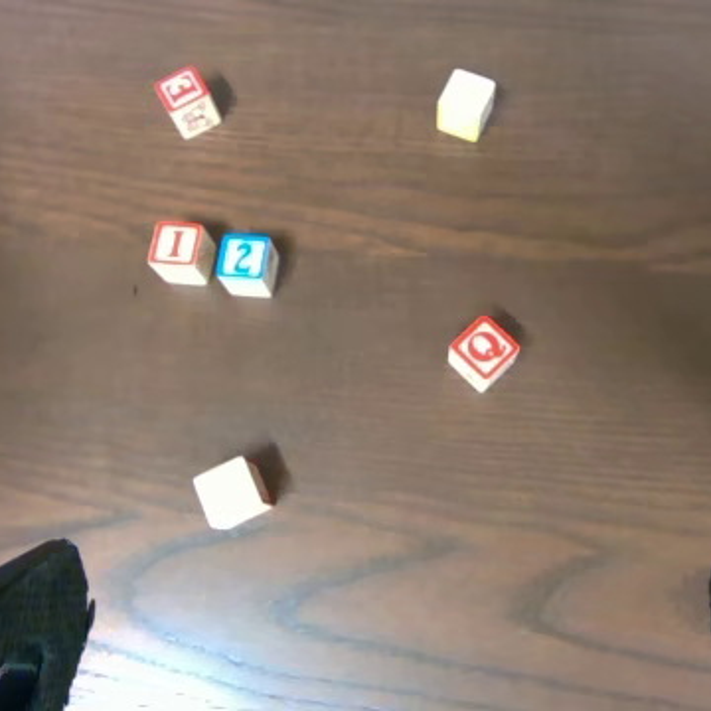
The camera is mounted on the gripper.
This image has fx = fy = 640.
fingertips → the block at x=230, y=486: 281 millimetres
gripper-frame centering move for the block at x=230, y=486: 90 millimetres left, 146 millimetres down
